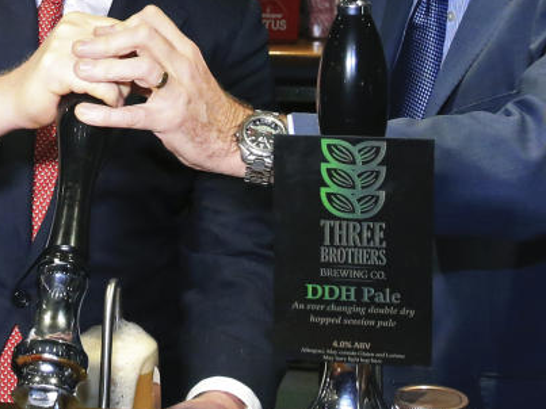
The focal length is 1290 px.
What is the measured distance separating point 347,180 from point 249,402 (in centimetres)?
73

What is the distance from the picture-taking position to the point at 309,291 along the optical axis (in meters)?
1.09

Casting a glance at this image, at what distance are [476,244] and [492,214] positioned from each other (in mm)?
355

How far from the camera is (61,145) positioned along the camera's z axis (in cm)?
133

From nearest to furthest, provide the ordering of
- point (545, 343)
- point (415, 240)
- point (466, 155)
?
point (415, 240)
point (466, 155)
point (545, 343)

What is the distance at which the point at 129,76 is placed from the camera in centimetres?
133

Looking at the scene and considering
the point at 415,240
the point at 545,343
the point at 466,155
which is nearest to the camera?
the point at 415,240

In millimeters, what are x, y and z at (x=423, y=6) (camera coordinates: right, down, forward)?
(226, -298, 1928)

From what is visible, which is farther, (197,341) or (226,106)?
(197,341)

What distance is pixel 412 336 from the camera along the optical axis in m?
1.08

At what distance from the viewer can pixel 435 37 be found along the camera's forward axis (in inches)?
74.0

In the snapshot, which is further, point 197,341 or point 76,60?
point 197,341

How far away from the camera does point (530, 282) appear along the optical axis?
1688mm

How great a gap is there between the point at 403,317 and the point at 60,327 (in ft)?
1.08

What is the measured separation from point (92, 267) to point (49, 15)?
362 mm

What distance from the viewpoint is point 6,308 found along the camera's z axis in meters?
1.73

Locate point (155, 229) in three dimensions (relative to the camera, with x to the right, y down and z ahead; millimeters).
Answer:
(-171, 36, 1883)

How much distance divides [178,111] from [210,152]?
0.18 ft

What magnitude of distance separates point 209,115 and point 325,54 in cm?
25

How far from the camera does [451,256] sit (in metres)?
1.71

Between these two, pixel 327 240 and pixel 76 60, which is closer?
pixel 327 240

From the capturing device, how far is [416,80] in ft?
6.10

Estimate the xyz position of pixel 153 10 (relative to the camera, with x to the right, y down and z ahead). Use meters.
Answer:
(-0.12, -0.20, 1.35)
